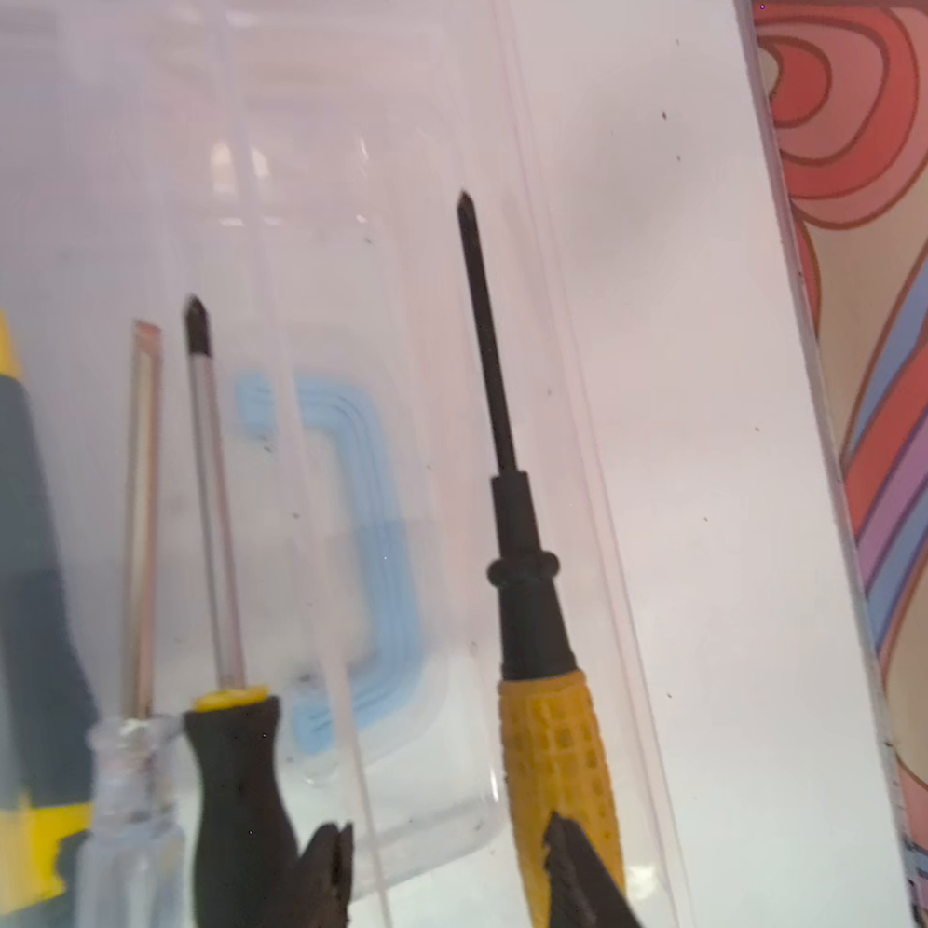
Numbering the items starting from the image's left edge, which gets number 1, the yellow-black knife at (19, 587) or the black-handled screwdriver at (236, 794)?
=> the yellow-black knife
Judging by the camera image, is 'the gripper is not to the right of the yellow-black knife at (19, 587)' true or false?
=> false
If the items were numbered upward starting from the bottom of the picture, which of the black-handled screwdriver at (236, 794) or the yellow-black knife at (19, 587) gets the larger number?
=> the yellow-black knife
